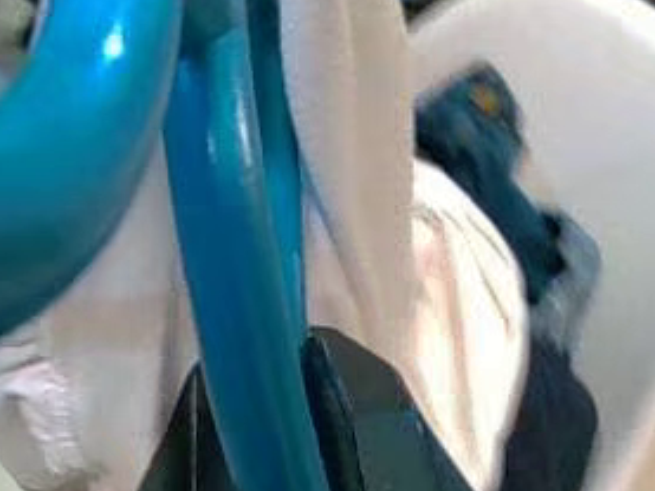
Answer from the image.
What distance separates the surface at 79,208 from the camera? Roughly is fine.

Looks like 5 centimeters.

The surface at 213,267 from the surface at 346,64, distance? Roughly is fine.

I get 5 centimeters.

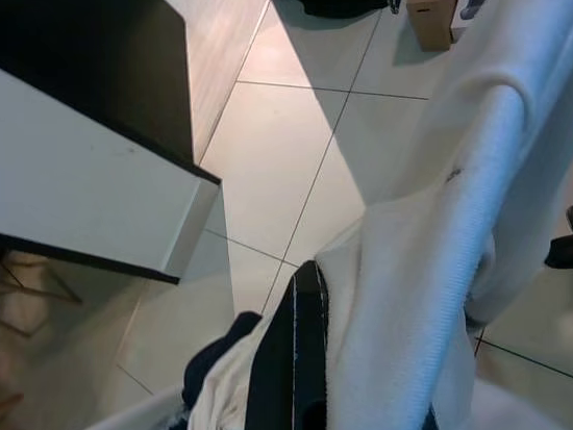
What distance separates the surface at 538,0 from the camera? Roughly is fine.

Looks like 9 centimeters.

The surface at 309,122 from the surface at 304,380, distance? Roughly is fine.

I get 122 centimeters.

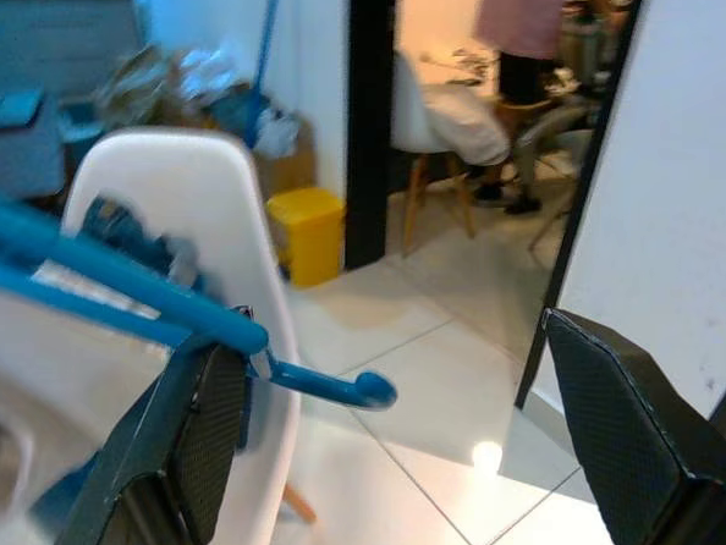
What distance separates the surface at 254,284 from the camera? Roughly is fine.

Looks like 71 centimeters.

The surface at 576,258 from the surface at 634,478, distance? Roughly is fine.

I get 100 centimeters.

